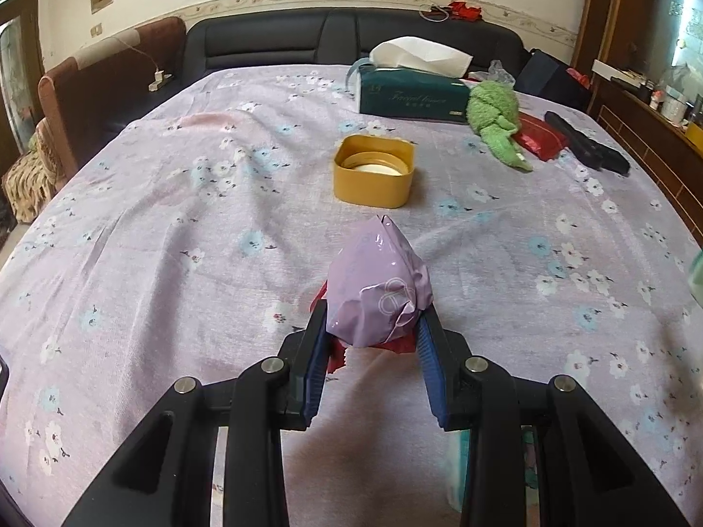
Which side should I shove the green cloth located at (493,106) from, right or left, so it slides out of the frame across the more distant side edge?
right
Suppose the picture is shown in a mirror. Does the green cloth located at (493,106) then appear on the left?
yes
